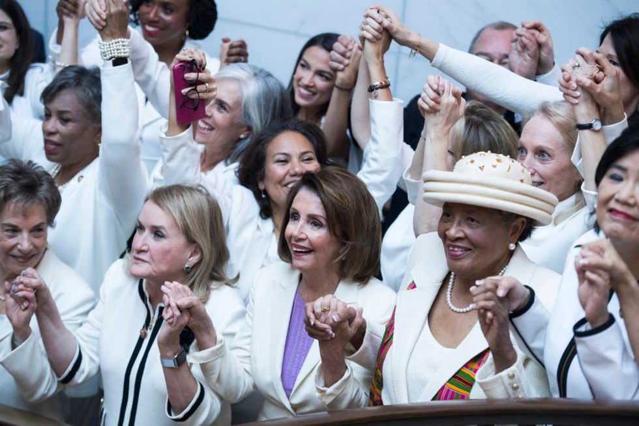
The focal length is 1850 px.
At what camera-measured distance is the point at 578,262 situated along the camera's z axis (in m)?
4.27

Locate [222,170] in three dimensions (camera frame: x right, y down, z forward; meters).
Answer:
(-0.42, -0.18, 8.05)

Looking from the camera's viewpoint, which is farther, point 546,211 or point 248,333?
point 248,333

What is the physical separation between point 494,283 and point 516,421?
0.36 metres

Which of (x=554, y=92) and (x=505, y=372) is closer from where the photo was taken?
(x=505, y=372)

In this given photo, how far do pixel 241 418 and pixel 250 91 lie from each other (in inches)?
76.4

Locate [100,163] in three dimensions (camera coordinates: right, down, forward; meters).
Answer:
(-0.84, -0.19, 7.11)

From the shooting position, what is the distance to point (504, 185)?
5.14 m

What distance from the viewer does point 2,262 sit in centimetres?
662

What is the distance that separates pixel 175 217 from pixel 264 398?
28.7 inches

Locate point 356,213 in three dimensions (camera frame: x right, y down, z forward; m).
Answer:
(0.12, 0.00, 6.23)

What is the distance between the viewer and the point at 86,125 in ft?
25.9

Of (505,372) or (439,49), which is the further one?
(439,49)

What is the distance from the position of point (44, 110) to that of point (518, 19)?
146 inches

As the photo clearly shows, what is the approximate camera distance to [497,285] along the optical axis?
466 cm

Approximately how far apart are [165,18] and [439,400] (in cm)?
444

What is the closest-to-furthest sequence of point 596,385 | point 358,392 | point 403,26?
point 596,385 → point 358,392 → point 403,26

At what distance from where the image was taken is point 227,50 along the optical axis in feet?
30.0

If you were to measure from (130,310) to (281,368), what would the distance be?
0.77m

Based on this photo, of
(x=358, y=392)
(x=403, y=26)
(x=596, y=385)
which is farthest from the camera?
(x=403, y=26)

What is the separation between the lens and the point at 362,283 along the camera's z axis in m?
6.24

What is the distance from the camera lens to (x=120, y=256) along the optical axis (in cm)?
768

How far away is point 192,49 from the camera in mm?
6785
